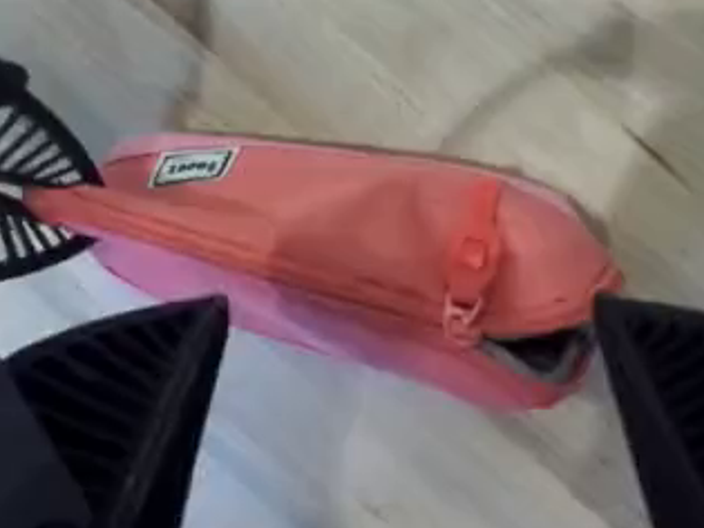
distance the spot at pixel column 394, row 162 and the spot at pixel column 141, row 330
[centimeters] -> Roughly 17.4 cm.
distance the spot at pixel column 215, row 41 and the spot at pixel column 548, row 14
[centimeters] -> Roughly 14.7 cm.
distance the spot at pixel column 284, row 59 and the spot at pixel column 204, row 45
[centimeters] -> Roughly 3.9 cm.
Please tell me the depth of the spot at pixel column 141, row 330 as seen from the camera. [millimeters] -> 166 mm from the camera.
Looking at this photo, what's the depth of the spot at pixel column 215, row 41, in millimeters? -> It's 368 mm away.
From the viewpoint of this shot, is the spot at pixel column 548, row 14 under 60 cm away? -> yes
